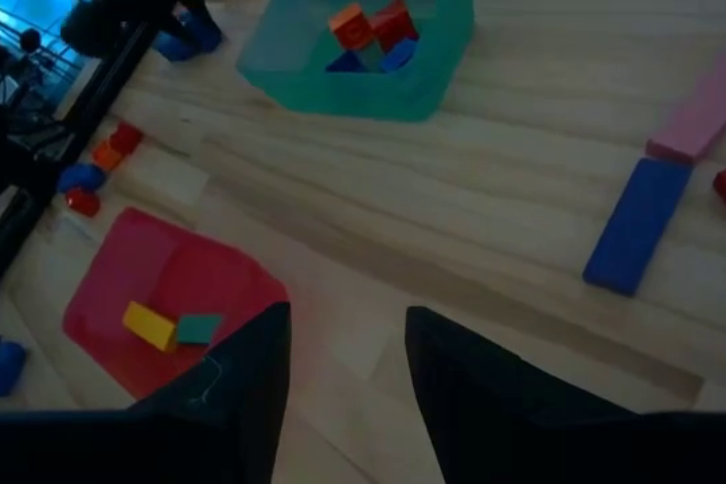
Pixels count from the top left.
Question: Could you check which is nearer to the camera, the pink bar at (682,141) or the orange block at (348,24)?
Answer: the pink bar

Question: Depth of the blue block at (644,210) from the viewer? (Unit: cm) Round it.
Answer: ~24 centimeters

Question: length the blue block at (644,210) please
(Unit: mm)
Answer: ~79 millimeters

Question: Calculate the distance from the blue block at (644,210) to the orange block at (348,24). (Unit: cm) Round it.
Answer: ~28 centimeters

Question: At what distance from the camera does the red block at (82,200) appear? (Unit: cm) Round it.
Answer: ~55 centimeters

